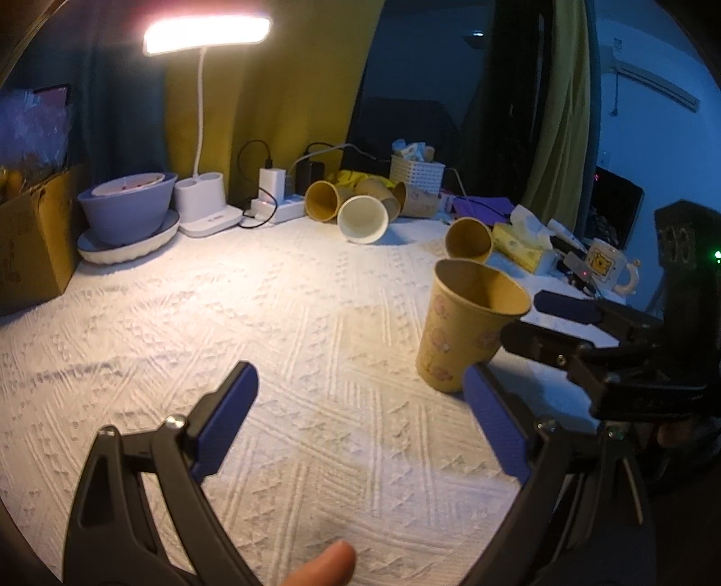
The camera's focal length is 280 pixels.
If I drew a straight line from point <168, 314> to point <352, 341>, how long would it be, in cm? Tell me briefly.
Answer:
Close to 17.1 cm.
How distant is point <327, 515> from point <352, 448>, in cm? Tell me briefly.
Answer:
Roughly 4.6 cm in a straight line.
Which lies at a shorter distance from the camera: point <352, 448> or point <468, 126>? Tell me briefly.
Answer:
Going with point <352, 448>.
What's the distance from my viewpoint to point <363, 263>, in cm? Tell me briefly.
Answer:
About 34.9 cm from the camera.
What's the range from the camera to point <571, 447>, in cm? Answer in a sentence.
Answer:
It's 5.3 cm away.
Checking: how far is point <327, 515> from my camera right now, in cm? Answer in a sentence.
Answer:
The depth is 10.7 cm.
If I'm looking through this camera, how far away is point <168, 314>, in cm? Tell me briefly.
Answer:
20.9 cm from the camera.
